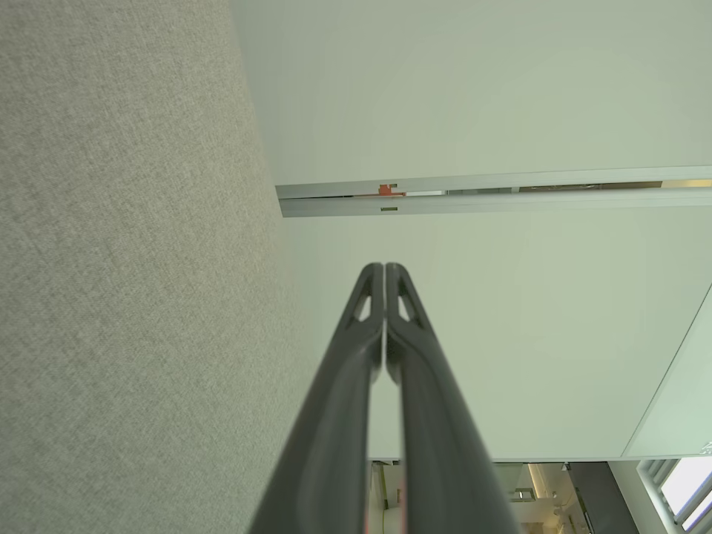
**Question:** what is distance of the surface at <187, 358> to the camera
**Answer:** About 0.241 m

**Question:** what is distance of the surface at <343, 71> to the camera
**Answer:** About 0.614 m

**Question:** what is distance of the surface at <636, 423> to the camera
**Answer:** About 1.119 m

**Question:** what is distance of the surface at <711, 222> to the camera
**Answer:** About 0.715 m

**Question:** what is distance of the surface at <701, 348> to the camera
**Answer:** About 0.920 m

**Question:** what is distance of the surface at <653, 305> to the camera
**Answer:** About 0.848 m

